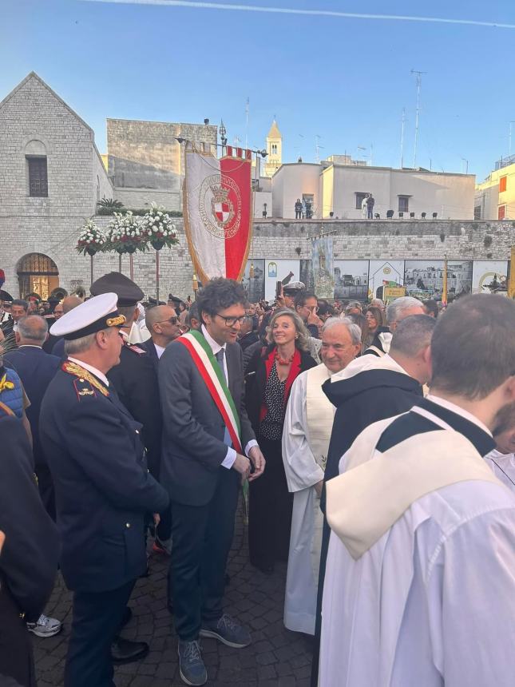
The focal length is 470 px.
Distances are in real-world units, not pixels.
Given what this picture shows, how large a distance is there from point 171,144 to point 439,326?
35183mm

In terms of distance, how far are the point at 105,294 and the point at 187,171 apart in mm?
3812

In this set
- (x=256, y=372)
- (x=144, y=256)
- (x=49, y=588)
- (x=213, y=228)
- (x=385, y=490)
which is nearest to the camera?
(x=385, y=490)

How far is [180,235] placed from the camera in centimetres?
2453

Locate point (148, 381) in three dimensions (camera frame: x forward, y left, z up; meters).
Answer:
(3.55, 0.83, -0.29)

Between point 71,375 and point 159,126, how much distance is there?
34.5 meters

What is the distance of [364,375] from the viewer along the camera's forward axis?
216cm

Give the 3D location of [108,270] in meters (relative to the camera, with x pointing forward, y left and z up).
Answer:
(24.30, 7.72, 3.78)

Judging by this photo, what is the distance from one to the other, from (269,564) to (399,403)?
254 cm

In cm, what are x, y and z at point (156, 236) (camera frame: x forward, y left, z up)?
(1167, 252, 267)

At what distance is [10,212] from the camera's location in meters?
23.4

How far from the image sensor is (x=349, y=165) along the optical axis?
113 feet

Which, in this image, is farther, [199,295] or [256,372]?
[256,372]

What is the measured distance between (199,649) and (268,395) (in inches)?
73.7

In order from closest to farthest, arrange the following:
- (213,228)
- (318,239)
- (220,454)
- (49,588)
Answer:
(49,588), (220,454), (213,228), (318,239)

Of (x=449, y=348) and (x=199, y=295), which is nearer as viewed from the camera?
(x=449, y=348)

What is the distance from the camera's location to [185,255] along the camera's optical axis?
2445 cm

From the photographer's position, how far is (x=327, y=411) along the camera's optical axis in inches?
123

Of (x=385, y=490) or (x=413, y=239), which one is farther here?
(x=413, y=239)

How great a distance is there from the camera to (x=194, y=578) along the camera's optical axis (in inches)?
111

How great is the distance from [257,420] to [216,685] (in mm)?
1882

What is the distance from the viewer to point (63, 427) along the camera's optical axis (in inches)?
84.8

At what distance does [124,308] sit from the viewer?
3.76m
